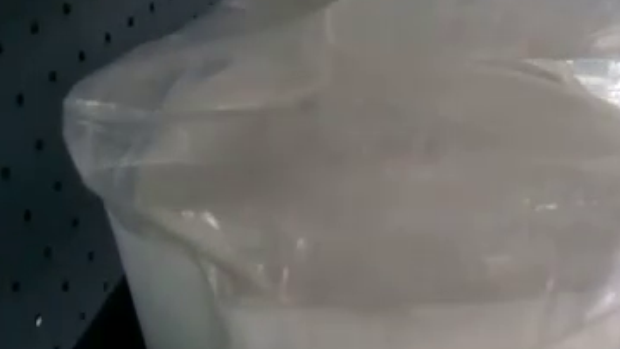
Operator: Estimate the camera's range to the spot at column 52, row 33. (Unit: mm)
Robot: 317
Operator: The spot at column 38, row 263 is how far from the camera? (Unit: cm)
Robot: 30.9
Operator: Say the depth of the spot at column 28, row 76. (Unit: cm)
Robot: 30.1
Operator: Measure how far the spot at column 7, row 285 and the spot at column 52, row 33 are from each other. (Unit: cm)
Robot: 13.7
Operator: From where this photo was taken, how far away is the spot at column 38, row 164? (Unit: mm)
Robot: 310
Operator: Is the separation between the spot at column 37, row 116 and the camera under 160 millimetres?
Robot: no
